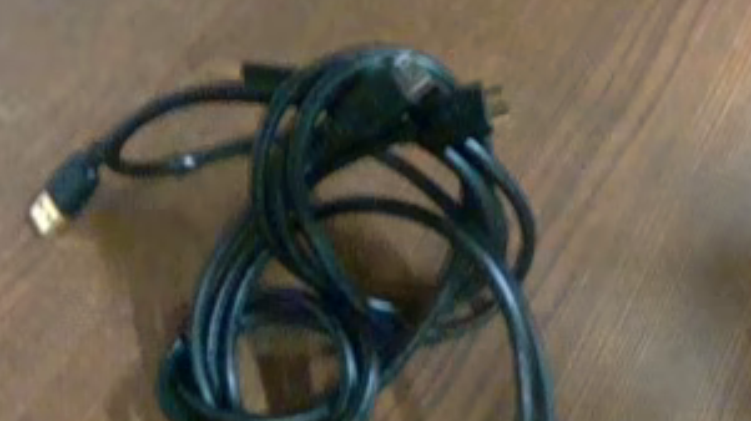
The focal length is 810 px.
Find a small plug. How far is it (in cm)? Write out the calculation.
Pixel: (73, 183)
Opposite edges: (34, 224), (95, 163)
Size in the image = √((95 - 34)² + (224 - 163)²) = 86 px
Real size ≈ 3.3 cm
Depth = focal length · real size / size in the image = 810 · 3.3 / 86 = 31.1 cm
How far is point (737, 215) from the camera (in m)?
0.32
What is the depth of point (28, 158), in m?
0.31
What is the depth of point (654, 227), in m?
0.31
